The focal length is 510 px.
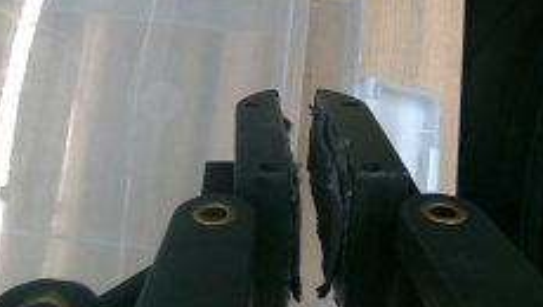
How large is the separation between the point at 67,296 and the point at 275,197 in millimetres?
36

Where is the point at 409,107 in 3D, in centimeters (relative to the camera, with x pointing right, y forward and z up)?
(6.2, 23.1, 2.1)

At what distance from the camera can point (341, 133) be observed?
0.095 metres

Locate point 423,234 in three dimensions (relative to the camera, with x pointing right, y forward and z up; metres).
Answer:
(0.020, 0.069, -0.011)

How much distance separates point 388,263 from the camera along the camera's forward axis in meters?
0.082

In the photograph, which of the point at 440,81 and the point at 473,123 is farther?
the point at 473,123

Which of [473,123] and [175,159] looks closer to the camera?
[175,159]

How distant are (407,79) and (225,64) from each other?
122 millimetres

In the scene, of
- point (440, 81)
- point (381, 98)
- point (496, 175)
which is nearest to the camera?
point (381, 98)

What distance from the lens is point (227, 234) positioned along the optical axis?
0.233 feet

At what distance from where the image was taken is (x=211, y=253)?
0.222ft

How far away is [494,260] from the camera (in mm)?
64

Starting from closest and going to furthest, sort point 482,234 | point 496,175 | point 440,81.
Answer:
point 482,234
point 440,81
point 496,175

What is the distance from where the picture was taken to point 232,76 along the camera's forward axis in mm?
237

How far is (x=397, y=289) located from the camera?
3.08 inches

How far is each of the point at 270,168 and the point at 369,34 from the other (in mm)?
239

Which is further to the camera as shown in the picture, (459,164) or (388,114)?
(459,164)

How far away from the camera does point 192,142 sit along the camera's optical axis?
236 mm

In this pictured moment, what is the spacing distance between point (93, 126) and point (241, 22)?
0.277 ft

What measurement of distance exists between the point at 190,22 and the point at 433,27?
0.508 feet

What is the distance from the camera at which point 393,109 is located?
0.744 ft

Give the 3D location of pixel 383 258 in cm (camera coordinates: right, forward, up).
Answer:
(1.8, 8.2, -1.7)

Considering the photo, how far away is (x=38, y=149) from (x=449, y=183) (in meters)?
0.220
